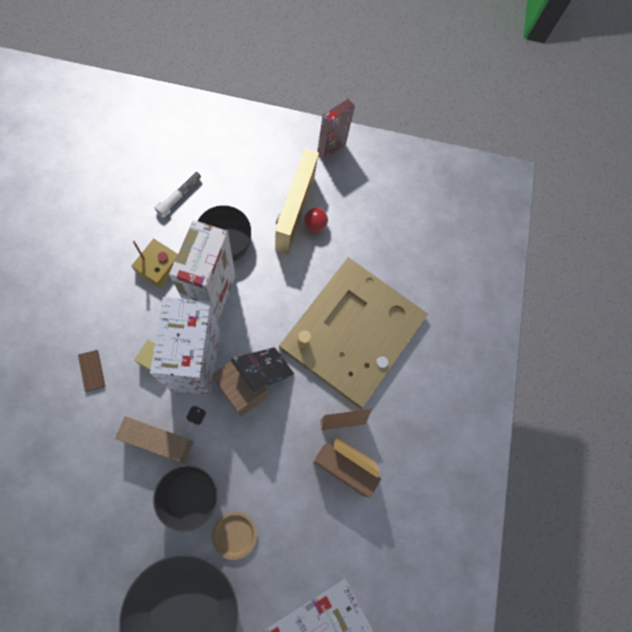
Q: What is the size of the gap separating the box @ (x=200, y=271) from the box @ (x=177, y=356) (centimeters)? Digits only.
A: 1.4
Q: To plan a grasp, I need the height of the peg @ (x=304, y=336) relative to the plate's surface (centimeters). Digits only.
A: 3.9
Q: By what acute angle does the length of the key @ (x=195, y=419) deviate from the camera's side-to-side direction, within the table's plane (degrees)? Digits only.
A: 67
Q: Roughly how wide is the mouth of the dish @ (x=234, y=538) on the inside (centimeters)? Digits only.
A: 5.8
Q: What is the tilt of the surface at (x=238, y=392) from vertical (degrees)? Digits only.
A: 90
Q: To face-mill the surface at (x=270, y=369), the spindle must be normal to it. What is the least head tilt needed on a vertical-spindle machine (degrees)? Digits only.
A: 58
